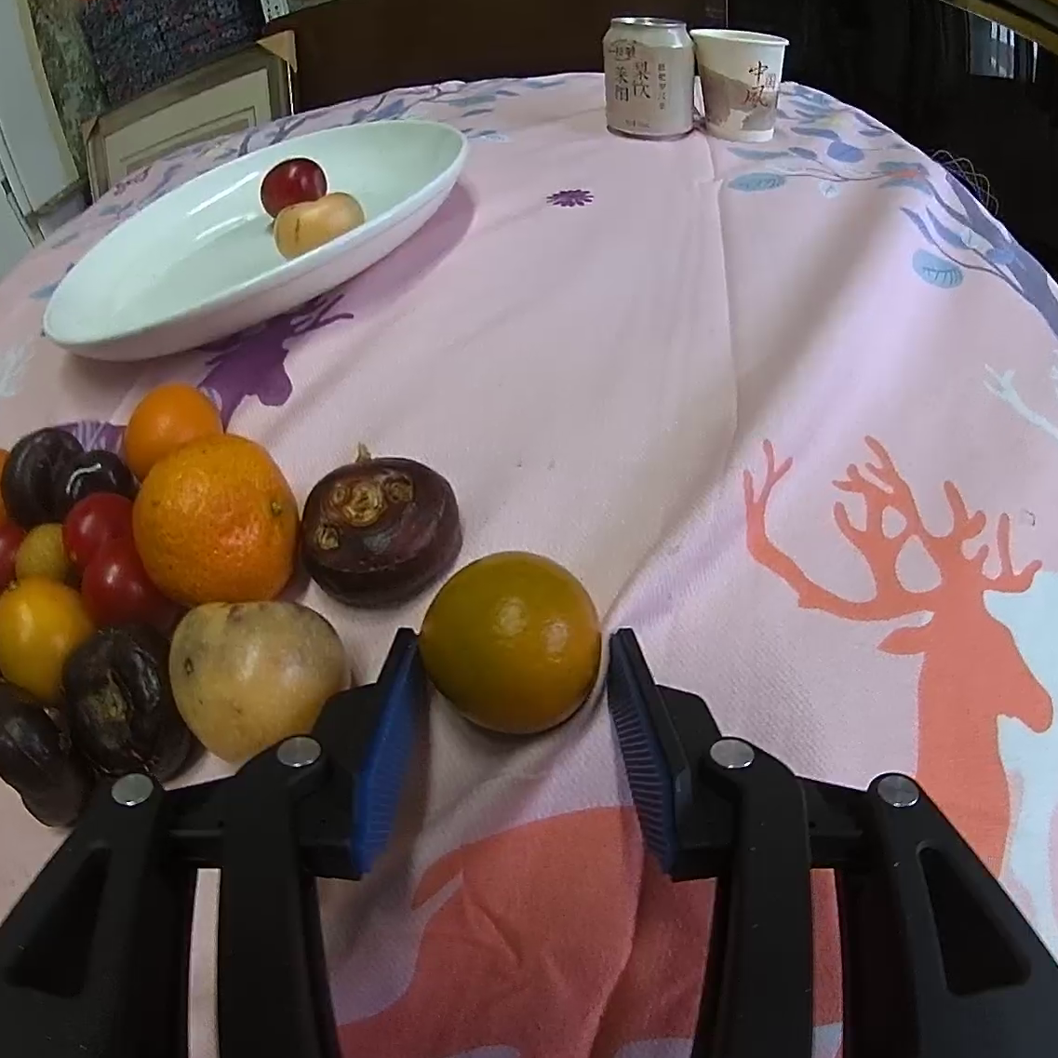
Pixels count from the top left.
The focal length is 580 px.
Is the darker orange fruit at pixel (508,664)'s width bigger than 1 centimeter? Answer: Yes
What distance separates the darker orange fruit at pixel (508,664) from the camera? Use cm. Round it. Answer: 10 centimeters.
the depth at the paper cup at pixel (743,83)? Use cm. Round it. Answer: 30 centimeters, roughly.
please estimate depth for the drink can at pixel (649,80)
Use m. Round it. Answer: I'd estimate 0.30 meters.
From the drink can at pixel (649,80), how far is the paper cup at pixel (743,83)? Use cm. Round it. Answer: I'd say 7 centimeters.
